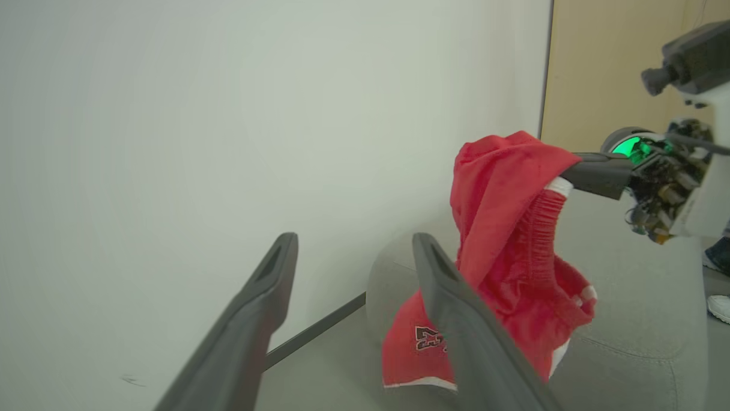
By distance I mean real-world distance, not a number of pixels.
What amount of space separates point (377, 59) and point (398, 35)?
0.114 meters

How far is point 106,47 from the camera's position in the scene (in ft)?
1.488

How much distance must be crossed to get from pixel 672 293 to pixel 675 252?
0.131 metres

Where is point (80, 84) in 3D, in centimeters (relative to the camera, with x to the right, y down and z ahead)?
(-46.0, -19.5, 44.1)

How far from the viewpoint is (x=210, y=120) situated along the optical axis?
582 millimetres

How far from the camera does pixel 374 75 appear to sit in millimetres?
834

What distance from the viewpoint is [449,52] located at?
1.055 metres

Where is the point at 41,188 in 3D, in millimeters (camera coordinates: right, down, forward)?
(-511, -27, 430)

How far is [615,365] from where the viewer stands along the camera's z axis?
0.360 m

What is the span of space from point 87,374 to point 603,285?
88.3 centimetres

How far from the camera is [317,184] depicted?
0.783m

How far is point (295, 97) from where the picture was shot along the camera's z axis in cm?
69.2

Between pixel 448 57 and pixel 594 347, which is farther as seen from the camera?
pixel 448 57

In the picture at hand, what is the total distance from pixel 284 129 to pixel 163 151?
25.7 centimetres

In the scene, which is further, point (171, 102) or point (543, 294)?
point (171, 102)

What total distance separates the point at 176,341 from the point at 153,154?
387 mm

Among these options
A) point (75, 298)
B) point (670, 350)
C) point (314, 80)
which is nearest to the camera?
point (670, 350)

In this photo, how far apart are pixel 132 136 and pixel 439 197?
1.003 metres

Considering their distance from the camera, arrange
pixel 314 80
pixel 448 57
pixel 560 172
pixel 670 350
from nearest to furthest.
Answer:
pixel 560 172 → pixel 670 350 → pixel 314 80 → pixel 448 57

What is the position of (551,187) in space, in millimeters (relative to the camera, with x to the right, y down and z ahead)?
(131, -12, 206)

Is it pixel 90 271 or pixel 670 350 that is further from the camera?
pixel 90 271

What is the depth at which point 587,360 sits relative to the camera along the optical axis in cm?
37.9

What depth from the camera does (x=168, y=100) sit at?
528 mm
